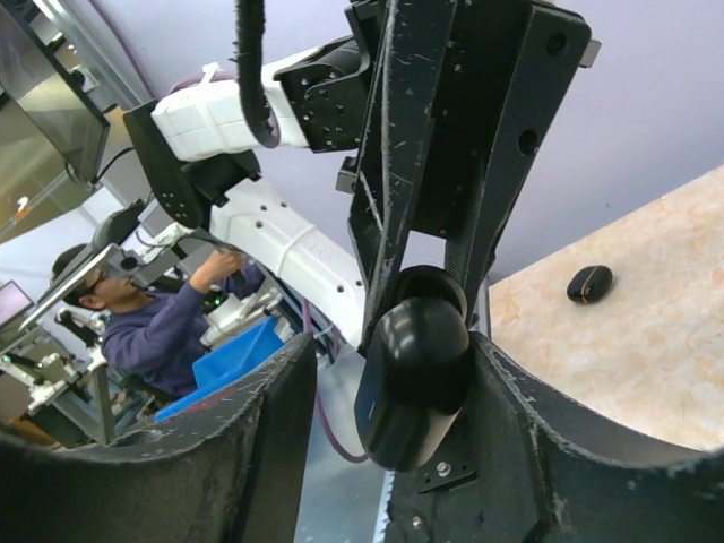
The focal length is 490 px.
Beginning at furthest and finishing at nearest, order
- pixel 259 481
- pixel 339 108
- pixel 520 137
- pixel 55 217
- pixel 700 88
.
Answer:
pixel 55 217, pixel 700 88, pixel 339 108, pixel 520 137, pixel 259 481

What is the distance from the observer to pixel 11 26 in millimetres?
613

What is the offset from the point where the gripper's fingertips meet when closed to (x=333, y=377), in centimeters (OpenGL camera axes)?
(-5.5, -15.3, -66.7)

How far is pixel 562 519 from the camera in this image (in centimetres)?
5.9

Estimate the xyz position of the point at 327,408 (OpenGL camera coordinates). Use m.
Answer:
(-0.050, -0.205, -0.737)

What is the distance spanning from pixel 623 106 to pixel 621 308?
0.30m

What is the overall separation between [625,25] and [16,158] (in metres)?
4.43

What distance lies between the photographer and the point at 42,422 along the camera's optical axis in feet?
10.42

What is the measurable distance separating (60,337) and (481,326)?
2989mm

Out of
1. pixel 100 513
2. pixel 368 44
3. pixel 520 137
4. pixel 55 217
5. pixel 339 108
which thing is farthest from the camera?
pixel 55 217

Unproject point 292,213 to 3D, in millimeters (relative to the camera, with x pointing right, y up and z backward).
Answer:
(-69, 59, -502)

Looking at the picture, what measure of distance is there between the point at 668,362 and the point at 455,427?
0.696ft

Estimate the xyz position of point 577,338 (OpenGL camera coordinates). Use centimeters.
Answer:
(23.1, -7.2, -50.4)

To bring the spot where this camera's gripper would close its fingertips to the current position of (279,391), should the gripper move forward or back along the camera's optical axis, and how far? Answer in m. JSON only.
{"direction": "back", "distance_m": 0.049}

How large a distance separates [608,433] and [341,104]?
260mm

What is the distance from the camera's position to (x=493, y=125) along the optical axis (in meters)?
0.17

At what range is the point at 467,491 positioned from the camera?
0.43m

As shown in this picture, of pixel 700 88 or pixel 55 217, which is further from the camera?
pixel 55 217

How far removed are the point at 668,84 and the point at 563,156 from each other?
0.511 ft

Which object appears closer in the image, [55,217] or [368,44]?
[368,44]

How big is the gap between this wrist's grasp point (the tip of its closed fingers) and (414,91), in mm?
83

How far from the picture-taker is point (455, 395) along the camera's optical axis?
0.13m

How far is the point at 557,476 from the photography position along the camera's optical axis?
6.1 centimetres

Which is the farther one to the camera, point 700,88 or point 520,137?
point 700,88

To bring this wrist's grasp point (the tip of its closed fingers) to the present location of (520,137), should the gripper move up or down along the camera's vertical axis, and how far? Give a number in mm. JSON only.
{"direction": "up", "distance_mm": 68}

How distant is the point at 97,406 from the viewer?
3033 millimetres

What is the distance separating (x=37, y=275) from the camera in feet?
11.36
